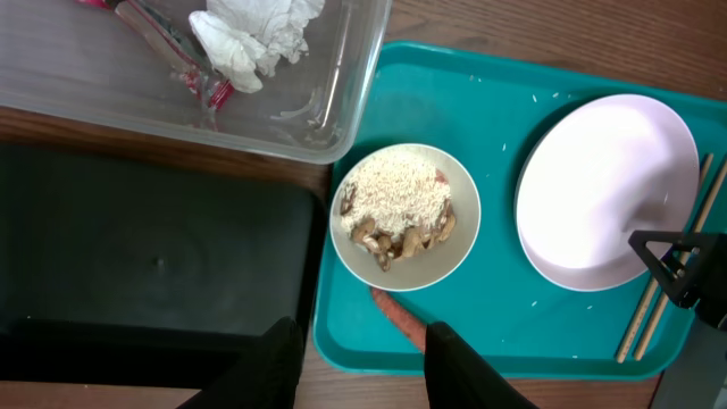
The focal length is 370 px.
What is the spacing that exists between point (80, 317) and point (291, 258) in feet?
0.613

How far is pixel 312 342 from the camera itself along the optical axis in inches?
14.02

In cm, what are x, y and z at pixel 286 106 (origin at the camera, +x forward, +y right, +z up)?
(29.3, -6.3, 7.9)

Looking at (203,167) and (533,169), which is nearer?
(203,167)

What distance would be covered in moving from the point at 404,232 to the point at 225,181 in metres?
0.154

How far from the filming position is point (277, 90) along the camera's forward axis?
28.9 centimetres

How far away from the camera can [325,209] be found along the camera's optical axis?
1.045ft

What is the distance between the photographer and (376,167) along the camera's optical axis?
1.004 feet

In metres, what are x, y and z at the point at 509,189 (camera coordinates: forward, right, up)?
(0.343, 0.134, 0.015)

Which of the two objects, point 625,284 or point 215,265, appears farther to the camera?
point 625,284

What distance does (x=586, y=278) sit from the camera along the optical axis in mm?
370

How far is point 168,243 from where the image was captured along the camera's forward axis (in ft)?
1.011

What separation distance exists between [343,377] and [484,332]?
152 millimetres

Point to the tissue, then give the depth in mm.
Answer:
[256,28], 246 mm

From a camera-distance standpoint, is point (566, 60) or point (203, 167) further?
point (566, 60)

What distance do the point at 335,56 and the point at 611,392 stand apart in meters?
0.486

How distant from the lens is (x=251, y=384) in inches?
2.39

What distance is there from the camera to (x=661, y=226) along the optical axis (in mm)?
373
